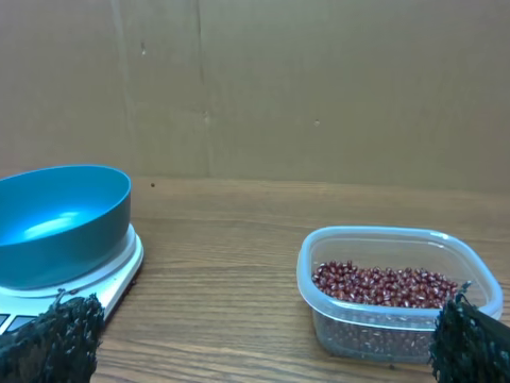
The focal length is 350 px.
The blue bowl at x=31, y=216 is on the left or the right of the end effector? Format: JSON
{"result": "left"}

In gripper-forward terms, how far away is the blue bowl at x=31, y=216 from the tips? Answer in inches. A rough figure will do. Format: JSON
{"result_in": 11}

